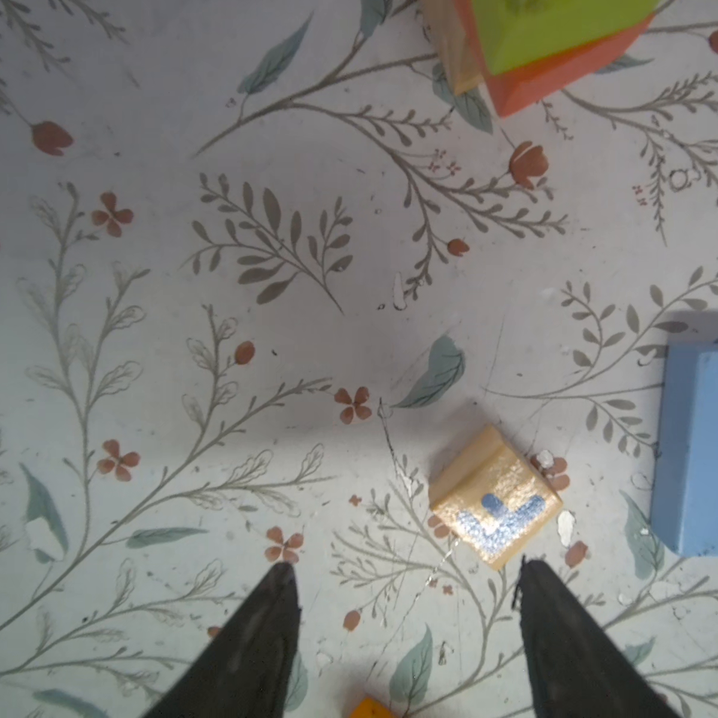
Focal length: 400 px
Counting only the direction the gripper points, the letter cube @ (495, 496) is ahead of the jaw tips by 3.1 centimeters.
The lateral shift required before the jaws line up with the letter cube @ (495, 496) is 2.6 centimeters right.
